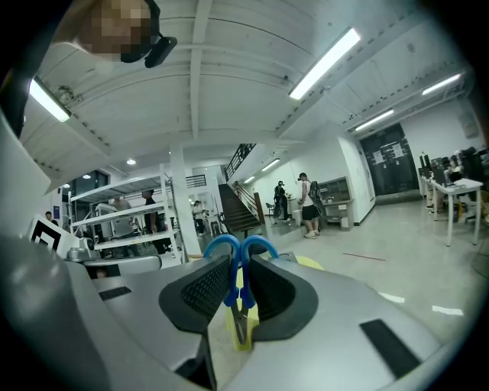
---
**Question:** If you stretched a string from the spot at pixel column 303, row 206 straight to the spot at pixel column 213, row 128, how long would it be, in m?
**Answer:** approx. 2.64 m

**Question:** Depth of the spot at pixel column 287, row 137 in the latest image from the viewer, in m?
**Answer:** approx. 2.78 m

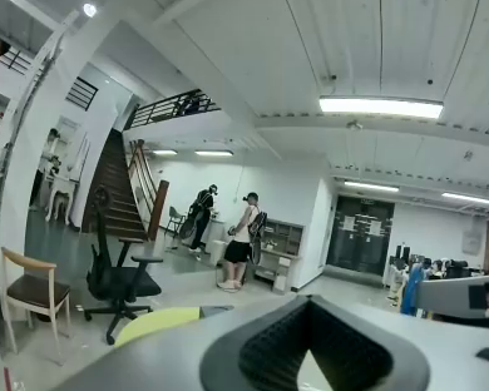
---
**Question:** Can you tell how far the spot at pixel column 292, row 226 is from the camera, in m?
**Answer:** approx. 3.39 m

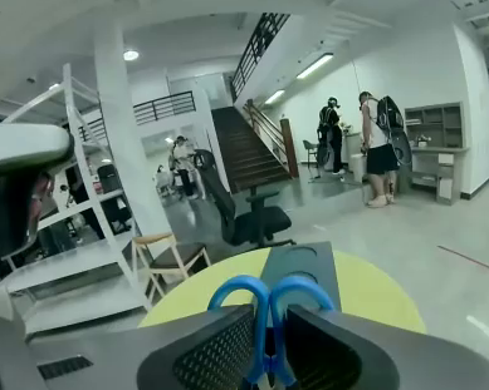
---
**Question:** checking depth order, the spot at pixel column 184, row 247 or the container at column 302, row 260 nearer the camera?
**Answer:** the container at column 302, row 260

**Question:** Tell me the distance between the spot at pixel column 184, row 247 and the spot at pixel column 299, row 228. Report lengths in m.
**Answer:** approx. 1.26 m

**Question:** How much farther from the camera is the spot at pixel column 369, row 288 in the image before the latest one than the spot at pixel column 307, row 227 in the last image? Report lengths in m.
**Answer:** 1.48 m

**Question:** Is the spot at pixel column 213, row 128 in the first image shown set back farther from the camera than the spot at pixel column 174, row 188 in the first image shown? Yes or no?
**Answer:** yes

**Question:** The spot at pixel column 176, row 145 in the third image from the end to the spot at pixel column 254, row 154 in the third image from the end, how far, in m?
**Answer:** approx. 2.52 m

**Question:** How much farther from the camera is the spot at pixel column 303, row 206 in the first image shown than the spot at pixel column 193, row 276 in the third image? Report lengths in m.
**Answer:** 2.06 m

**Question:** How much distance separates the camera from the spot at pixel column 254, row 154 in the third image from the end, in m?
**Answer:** approx. 3.70 m

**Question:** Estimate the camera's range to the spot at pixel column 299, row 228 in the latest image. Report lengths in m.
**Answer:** approx. 2.06 m

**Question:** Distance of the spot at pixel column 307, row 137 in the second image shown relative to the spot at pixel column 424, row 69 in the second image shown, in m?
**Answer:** approx. 2.10 m

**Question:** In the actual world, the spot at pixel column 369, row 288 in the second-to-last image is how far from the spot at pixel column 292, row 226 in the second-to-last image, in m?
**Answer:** approx. 2.63 m

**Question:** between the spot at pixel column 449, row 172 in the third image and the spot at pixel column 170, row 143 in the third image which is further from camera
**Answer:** the spot at pixel column 170, row 143 in the third image

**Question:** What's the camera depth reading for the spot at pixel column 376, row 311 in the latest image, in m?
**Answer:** approx. 0.23 m

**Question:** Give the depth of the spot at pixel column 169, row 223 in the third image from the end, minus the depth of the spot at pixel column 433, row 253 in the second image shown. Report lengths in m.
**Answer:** -1.86 m

